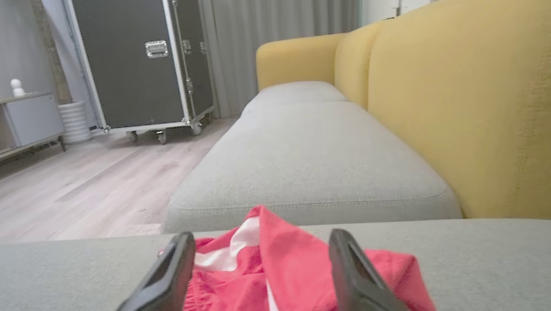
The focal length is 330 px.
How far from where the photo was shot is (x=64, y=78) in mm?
2994

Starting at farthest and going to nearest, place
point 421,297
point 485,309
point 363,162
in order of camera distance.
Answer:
point 363,162 → point 485,309 → point 421,297

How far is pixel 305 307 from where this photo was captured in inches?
7.13

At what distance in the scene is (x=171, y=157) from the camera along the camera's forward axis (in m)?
2.244

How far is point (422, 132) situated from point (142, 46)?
2.184 meters

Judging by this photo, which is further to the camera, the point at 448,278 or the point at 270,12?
the point at 270,12

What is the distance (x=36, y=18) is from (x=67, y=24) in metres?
0.558

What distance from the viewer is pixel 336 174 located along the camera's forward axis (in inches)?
25.30

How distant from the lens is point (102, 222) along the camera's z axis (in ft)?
4.410

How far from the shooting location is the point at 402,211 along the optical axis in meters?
0.581

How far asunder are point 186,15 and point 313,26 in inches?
47.94

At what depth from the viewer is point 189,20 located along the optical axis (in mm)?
2829

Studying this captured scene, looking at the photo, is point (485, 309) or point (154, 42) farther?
point (154, 42)

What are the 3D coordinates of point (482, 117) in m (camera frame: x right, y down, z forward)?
(0.340, -0.060, 0.580)

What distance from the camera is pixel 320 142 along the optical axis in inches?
33.20

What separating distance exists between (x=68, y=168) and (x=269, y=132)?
1.855 m

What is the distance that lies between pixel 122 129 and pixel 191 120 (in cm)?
55.5

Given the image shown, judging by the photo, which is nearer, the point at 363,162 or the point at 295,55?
the point at 363,162

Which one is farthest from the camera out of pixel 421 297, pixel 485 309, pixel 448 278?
pixel 448 278

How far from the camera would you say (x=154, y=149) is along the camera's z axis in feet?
8.262

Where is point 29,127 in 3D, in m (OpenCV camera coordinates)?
(-1.802, -0.213, 2.389)

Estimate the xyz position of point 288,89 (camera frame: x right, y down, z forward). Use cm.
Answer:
(7.7, -40.4, 220.9)

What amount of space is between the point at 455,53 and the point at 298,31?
287.6 cm
